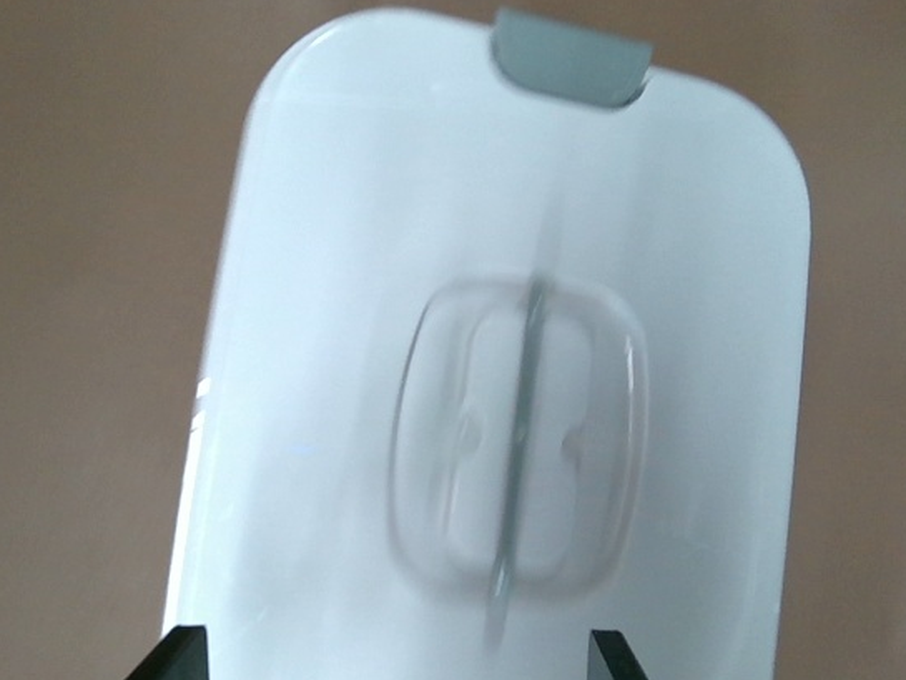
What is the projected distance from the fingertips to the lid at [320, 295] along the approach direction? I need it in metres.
Approximately 0.101 m
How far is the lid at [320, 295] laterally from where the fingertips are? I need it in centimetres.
Left: 3.8 cm
